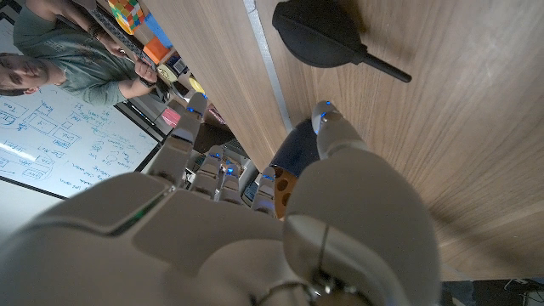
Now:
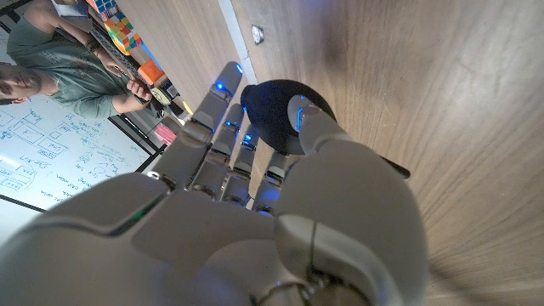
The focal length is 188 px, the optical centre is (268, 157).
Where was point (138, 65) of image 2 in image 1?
[142, 45]
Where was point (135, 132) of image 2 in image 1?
[142, 119]
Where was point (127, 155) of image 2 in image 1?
[137, 143]
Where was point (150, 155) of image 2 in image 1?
[158, 142]
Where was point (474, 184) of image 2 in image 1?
[473, 109]
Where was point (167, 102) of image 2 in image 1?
[175, 79]
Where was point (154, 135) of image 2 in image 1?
[161, 121]
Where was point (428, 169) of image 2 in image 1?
[430, 101]
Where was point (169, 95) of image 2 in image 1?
[176, 71]
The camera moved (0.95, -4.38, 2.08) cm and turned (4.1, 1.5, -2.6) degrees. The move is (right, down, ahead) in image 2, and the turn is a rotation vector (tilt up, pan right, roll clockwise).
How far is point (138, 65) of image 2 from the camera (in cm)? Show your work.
Same point in image 1: (142, 45)
Lens distortion: small, but non-square pixels can throw off triangulation
Estimated depth ≈ 75.1 cm
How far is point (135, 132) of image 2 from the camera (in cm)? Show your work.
Same point in image 1: (142, 119)
Lens distortion: small
Corrected for the turn = (142, 119) rotated by (-4.1, -1.5, 2.6) degrees = (138, 126)
Disparity in y = 126 − 132 = -6 px, too small to triangulate
Estimated depth ≈ 170.5 cm
